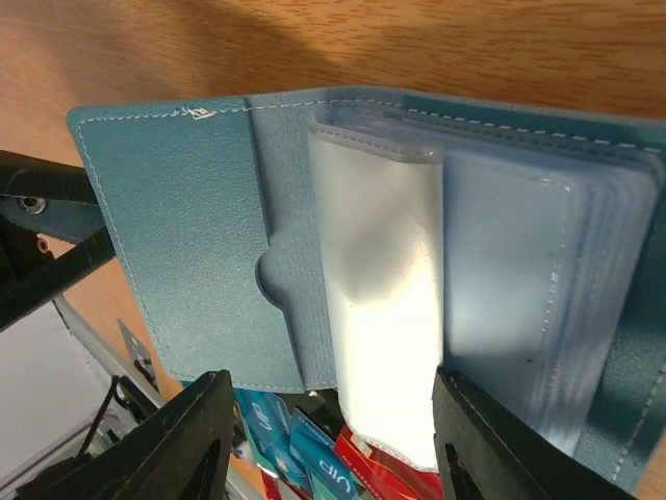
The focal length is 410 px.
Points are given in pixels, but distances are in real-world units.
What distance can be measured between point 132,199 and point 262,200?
0.042 m

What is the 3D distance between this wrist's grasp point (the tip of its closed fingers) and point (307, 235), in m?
0.040

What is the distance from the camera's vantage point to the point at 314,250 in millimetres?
111

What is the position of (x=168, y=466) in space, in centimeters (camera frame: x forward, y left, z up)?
(6.4, 2.5, -3.4)

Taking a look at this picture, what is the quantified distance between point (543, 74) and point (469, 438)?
0.066 meters

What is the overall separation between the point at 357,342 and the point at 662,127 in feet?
0.235

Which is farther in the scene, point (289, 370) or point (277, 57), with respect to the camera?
point (289, 370)

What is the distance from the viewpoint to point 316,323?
123mm

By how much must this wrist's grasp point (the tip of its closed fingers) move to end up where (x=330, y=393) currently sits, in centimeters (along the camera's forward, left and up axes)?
(7.9, 0.0, -2.9)

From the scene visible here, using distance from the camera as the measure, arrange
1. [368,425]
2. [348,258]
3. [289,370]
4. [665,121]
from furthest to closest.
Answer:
[289,370] > [368,425] > [348,258] > [665,121]

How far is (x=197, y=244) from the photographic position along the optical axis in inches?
4.70

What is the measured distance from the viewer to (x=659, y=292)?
6.8 cm

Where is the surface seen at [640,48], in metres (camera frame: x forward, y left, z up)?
(0.061, -0.046, 0.030)

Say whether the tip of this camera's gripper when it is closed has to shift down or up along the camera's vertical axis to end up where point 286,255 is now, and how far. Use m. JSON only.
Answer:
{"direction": "up", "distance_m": 0.031}

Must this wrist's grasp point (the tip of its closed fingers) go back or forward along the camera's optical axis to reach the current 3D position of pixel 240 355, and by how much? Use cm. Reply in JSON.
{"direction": "forward", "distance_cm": 4.3}

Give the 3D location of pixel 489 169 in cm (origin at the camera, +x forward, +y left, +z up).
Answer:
(6.7, -2.6, 1.3)

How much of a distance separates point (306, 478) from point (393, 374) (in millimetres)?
185

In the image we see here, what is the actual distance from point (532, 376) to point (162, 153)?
100 mm

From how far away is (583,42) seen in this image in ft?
0.212

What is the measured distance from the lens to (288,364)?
134 mm

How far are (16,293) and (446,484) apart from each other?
0.143 meters

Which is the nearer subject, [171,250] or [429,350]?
[429,350]

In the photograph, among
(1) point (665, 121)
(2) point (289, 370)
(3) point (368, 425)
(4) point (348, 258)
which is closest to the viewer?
(1) point (665, 121)

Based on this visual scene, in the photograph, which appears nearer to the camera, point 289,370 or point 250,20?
point 250,20

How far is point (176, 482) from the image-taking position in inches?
2.70

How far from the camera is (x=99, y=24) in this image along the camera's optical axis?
0.523 feet

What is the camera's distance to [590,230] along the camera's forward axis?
6.2cm
